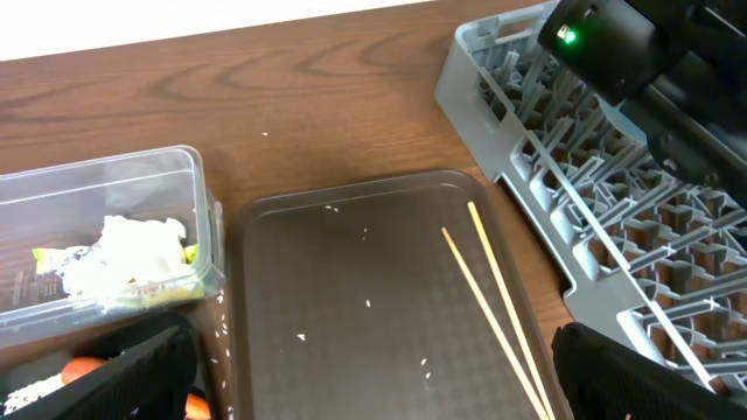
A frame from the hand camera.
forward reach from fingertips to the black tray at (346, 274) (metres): 0.27
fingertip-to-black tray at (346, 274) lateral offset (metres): left 0.03
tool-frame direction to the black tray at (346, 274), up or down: down
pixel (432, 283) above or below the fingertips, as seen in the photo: above
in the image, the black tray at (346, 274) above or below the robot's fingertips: above
